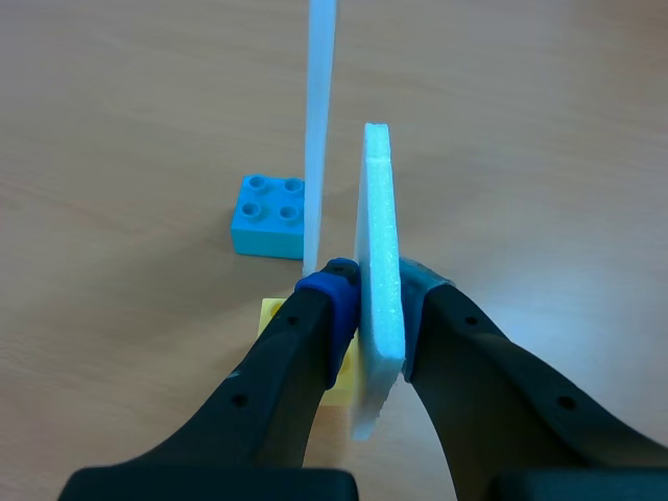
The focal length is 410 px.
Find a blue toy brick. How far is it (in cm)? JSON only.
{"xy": [267, 221], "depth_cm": 16.1}
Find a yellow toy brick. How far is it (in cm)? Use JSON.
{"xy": [339, 397], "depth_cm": 14.7}
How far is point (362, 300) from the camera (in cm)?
12.8
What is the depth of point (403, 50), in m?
0.281
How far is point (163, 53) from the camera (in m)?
0.252
